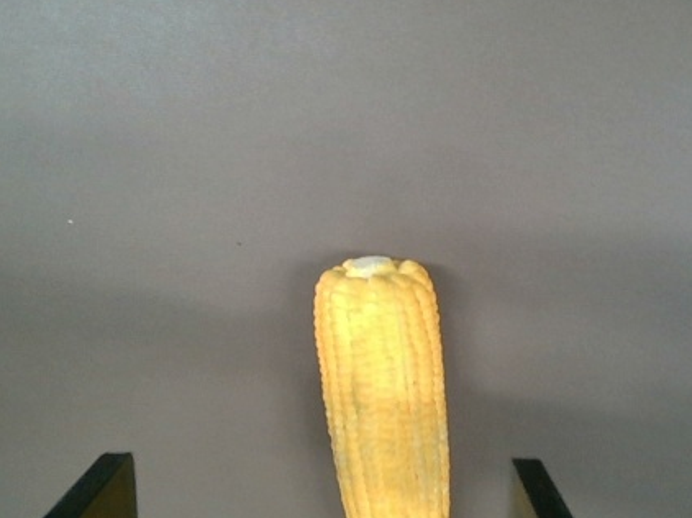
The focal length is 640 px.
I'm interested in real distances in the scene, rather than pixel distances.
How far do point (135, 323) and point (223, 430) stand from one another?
2.61 inches

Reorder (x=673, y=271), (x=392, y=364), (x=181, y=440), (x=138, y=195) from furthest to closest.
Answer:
(x=181, y=440), (x=138, y=195), (x=673, y=271), (x=392, y=364)

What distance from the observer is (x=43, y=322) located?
12.24 inches

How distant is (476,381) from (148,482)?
0.170 metres

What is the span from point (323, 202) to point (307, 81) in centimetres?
5.3

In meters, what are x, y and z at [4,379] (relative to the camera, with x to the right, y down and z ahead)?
(-0.168, 0.059, 0.319)

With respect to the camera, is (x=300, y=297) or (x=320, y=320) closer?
(x=320, y=320)

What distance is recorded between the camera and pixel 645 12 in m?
0.252

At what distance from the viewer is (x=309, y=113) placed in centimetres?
27.6

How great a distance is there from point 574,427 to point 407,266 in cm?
11.2

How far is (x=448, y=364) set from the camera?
291mm

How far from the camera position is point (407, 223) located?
281mm

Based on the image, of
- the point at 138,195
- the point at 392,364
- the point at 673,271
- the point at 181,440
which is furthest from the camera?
the point at 181,440

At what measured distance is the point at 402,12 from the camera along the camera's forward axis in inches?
10.37

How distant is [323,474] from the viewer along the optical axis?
309 millimetres

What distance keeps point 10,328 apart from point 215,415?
0.108m

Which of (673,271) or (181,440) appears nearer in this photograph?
(673,271)

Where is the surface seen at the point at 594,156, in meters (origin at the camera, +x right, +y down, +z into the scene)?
(0.106, -0.044, 0.265)

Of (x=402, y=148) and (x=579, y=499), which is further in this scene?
(x=579, y=499)

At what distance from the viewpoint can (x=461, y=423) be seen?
0.970ft

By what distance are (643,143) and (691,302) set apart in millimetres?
73

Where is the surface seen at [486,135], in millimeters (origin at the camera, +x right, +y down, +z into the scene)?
(60, -53, 269)

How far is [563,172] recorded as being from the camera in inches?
10.56
